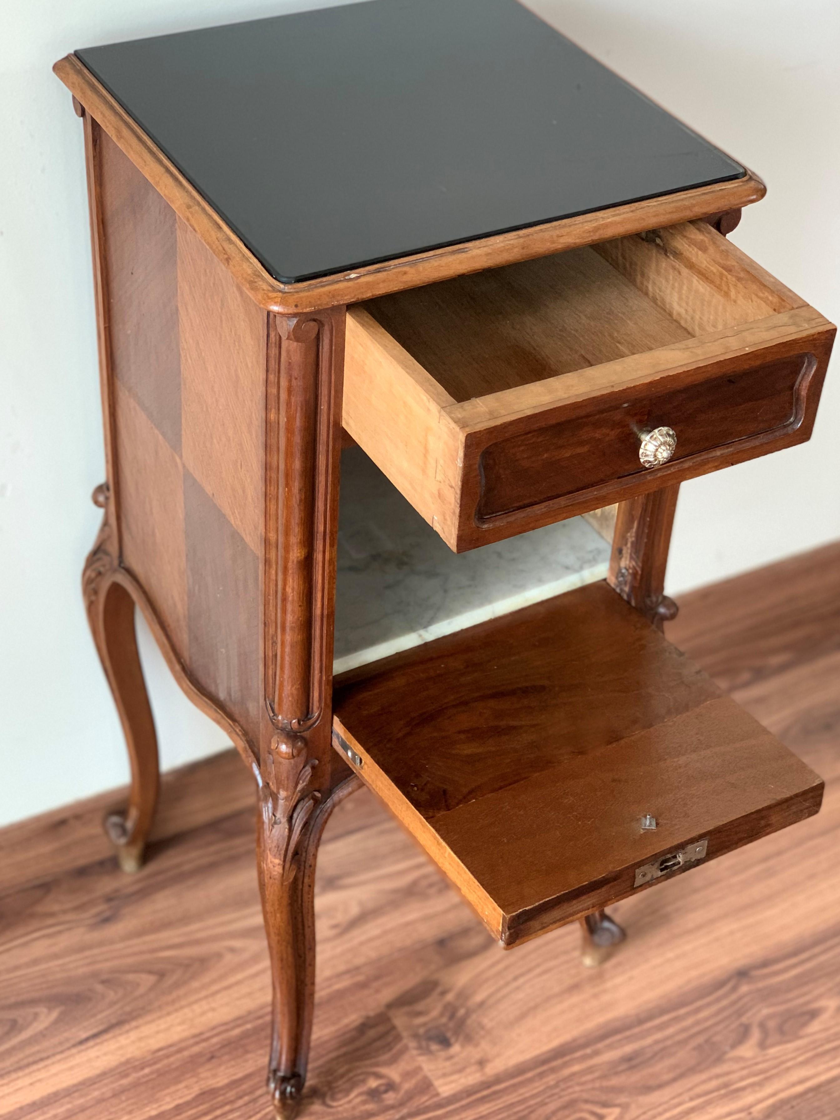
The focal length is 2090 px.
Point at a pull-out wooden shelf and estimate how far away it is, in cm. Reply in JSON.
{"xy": [566, 760], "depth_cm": 146.8}
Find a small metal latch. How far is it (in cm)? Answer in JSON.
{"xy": [671, 862], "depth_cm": 141.5}
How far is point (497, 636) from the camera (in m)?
1.567
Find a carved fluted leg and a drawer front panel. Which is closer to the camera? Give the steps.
Carved fluted leg: pixel (122, 690), depth: about 183.9 cm
Drawer front panel: pixel (622, 427), depth: about 130.8 cm
Depths: 130.8 < 183.9
Closer to the camera: drawer front panel
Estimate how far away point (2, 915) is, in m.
1.918
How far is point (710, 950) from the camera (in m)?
1.934
